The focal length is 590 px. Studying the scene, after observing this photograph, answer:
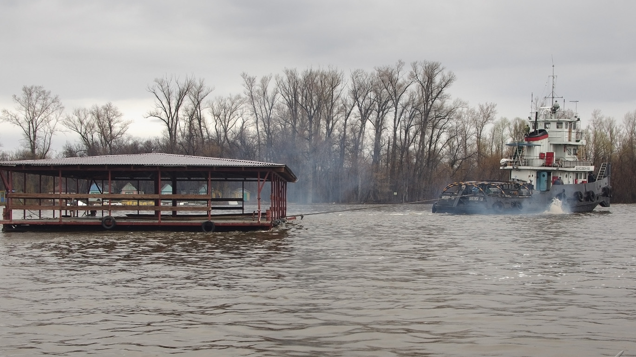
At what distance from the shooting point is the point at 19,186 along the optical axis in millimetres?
70143

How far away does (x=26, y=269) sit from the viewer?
13724 millimetres

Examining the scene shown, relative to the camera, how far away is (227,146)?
244 ft

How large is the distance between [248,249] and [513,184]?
97.3 ft

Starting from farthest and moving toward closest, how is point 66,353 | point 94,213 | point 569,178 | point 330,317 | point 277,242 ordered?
point 569,178 → point 94,213 → point 277,242 → point 330,317 → point 66,353

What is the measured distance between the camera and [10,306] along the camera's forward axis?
9.64 meters

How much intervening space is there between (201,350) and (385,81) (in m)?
61.4

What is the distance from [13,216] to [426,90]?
145 feet

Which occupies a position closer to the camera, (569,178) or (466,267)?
(466,267)

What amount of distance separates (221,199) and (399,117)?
141ft

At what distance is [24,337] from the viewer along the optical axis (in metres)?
7.81

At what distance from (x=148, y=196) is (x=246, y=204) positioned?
1634 inches

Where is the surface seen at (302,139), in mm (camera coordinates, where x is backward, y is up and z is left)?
(-68432, 4447, 1767)

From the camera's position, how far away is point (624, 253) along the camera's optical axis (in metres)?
17.0

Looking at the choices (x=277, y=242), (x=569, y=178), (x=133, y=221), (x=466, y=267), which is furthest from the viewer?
(x=569, y=178)

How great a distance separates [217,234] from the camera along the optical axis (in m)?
23.6

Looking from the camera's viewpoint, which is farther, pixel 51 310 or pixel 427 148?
pixel 427 148

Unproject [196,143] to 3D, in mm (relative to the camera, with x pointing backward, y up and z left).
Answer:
(-72655, 4317, 14874)

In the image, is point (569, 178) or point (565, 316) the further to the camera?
point (569, 178)

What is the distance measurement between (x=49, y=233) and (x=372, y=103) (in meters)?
47.8

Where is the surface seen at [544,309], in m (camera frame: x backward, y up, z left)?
(-9.30, -2.06, -3.56)

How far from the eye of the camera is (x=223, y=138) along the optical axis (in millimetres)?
73629

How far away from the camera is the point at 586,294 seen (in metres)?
10.6
